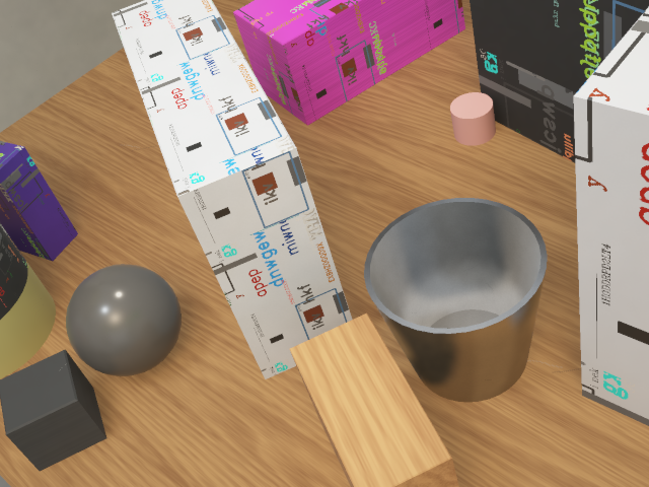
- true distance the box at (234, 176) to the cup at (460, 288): 6 in
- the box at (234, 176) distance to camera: 16 in
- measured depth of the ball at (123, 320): 19 in
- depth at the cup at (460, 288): 19 in
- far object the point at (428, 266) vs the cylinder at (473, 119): the cylinder at (473, 119)
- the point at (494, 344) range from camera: 16 in
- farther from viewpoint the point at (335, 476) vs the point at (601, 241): the point at (335, 476)
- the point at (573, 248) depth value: 20 in
